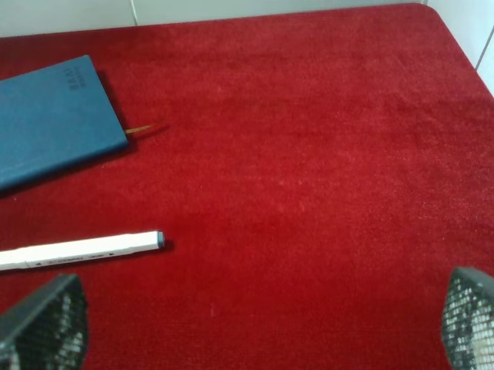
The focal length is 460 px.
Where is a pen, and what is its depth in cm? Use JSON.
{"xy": [28, 257], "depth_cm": 40.0}
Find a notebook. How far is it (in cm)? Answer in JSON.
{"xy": [59, 121], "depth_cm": 50.5}
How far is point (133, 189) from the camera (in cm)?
46.5
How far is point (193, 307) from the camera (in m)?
0.384
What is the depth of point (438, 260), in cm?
40.6
